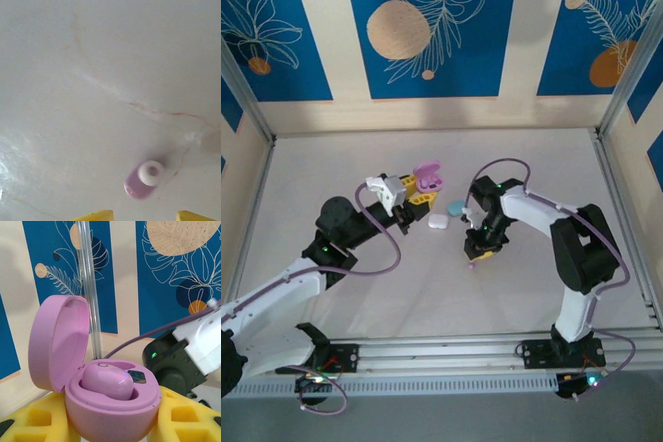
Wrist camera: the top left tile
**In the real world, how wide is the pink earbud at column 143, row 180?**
About 1.6 cm

